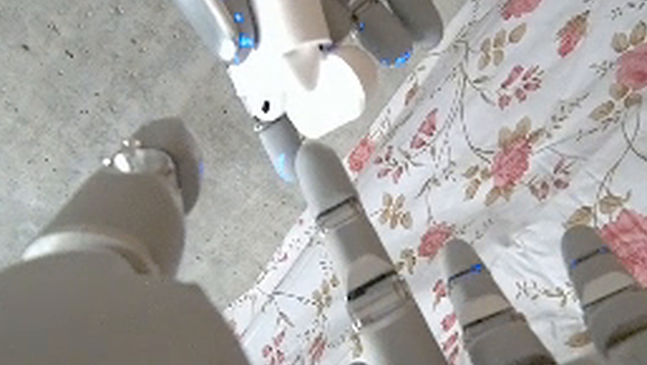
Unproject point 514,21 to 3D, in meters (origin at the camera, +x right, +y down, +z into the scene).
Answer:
(0.246, -0.186, 0.729)

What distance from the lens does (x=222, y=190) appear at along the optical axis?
102.0 centimetres

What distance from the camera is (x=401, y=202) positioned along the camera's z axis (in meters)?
0.765

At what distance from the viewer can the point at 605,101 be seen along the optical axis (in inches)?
22.55

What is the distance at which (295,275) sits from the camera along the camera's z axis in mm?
889

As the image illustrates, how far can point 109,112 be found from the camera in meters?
0.919

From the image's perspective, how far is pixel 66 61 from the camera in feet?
2.864

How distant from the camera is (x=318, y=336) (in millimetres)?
780

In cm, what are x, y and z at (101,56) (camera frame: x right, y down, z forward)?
(-32.5, -16.6, 88.0)

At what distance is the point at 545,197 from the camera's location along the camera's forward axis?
57.2 cm

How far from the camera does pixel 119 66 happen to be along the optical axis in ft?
2.929

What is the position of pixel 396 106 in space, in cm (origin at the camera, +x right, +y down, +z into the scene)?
(11.7, -10.5, 89.0)
